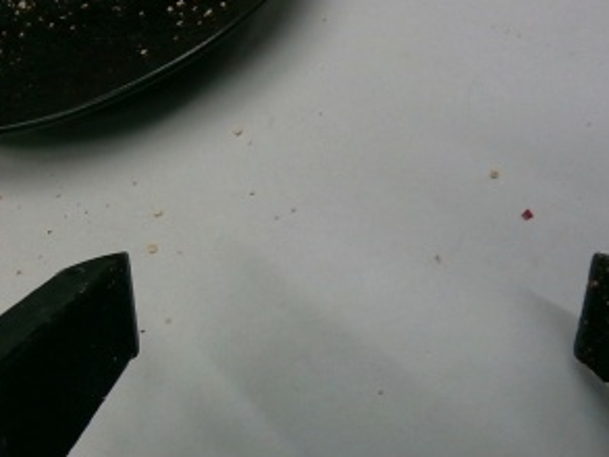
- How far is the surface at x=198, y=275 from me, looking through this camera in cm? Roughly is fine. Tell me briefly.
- About 13 centimetres.
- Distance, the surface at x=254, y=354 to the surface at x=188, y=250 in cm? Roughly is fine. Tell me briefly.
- That's roughly 4 centimetres.
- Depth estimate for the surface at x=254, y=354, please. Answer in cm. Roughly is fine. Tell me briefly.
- Depth: 11 centimetres.
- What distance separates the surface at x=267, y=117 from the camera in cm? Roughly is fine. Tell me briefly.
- It's about 16 centimetres away.
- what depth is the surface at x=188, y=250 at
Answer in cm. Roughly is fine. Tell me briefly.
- About 14 centimetres.
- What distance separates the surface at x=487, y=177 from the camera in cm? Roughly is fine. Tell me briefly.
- Roughly 13 centimetres.
